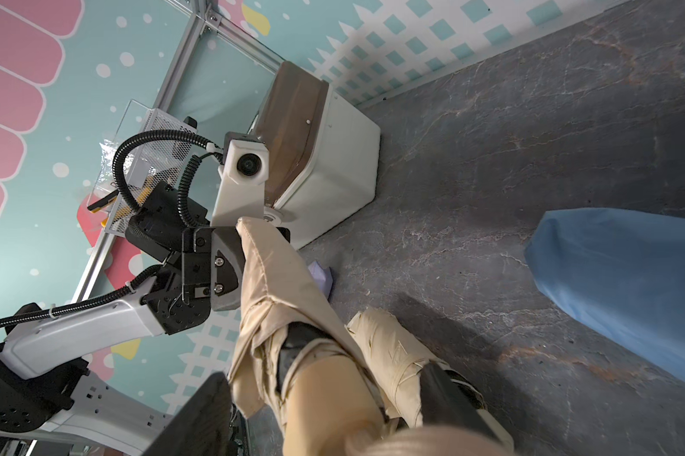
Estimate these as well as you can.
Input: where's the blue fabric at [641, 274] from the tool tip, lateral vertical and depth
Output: 6.6 inches right, 0.0 inches up, 2.6 inches forward
